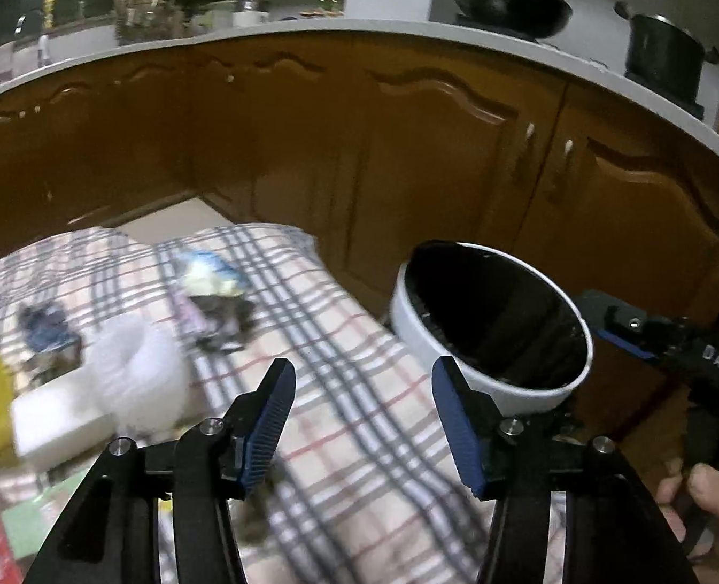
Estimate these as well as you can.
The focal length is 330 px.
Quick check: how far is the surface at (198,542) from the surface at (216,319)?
20.0 cm

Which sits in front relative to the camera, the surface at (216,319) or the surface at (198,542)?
The surface at (198,542)

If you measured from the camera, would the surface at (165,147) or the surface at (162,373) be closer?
The surface at (162,373)

